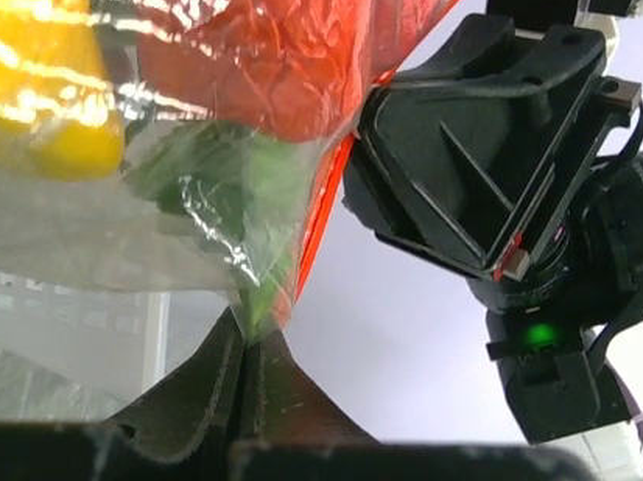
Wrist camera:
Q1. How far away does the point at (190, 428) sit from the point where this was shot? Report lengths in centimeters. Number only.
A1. 7.6

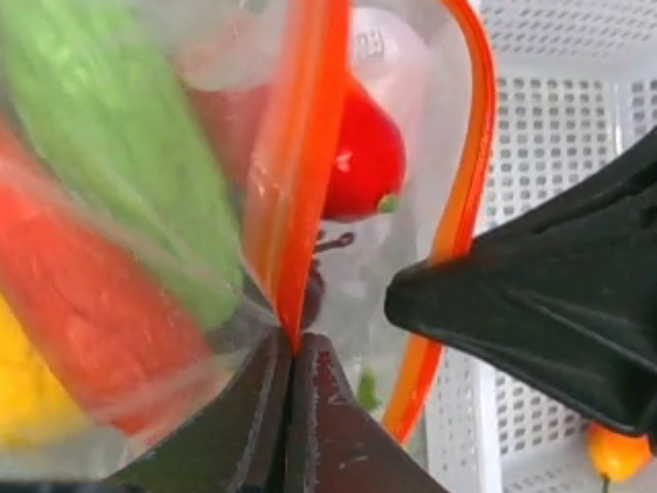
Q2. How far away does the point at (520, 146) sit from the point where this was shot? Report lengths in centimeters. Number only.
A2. 54.7

